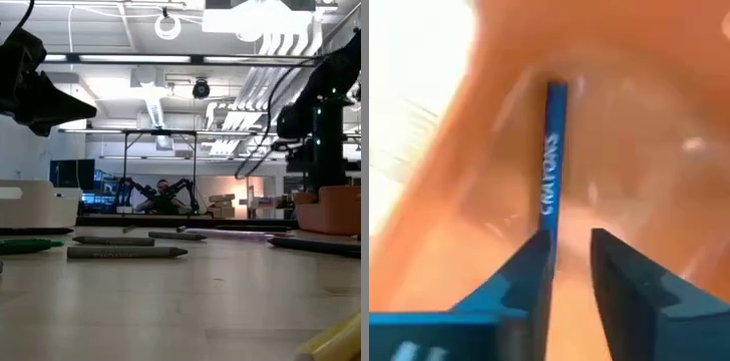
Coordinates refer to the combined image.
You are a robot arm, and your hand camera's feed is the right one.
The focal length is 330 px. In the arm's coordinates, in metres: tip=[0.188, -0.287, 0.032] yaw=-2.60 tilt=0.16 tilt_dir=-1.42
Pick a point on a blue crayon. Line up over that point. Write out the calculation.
Blue crayon: pixel (553, 154)
Going straight down, the gripper lands at: (561, 209)
Offset right in the image: about -0.005 m
Offset up in the image: about 0.025 m
Image right, in the arm's axes = (cos(yaw), sin(yaw)) = (cos(-2.60), sin(-2.60)) = (-0.857, -0.516)
Image up, in the arm's axes = (-sin(yaw), cos(yaw)) = (0.516, -0.857)
Move = offset right * image right + offset up * image up = -0.005 * (-0.857, -0.516) + 0.025 * (0.516, -0.857) = (0.017, -0.019) m
Target = tip + move = (0.188, -0.287) + (0.017, -0.019) = (0.205, -0.306) m
Distance to move = sqrt(0.017^2 + (-0.019)^2) = 0.025 m
Lined up before moving (within 0.02 m)? 0.025 >= 0.02, so no
